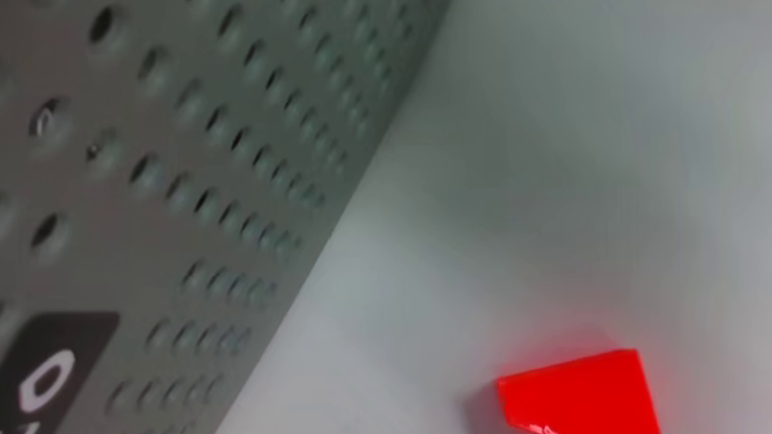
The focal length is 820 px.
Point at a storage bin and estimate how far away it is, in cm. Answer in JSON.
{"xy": [228, 102], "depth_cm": 10.8}
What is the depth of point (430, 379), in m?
0.197
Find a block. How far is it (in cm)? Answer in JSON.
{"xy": [579, 400], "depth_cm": 17.9}
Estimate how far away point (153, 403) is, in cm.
13.6
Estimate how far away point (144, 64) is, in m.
0.086
